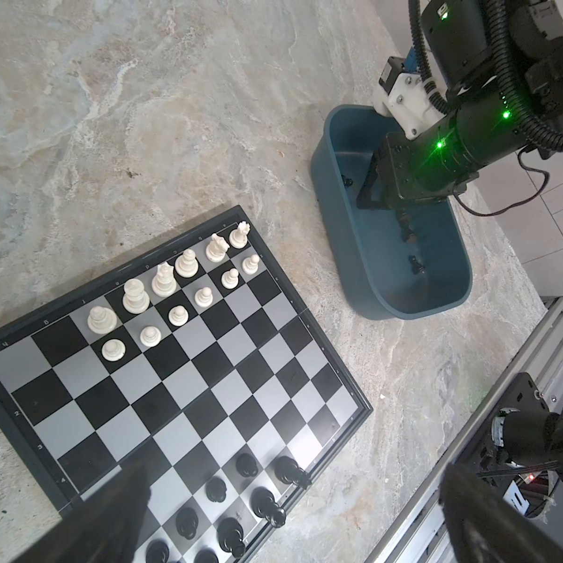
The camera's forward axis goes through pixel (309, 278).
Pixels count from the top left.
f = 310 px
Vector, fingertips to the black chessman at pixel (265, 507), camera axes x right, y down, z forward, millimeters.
[-24, 110, 167]

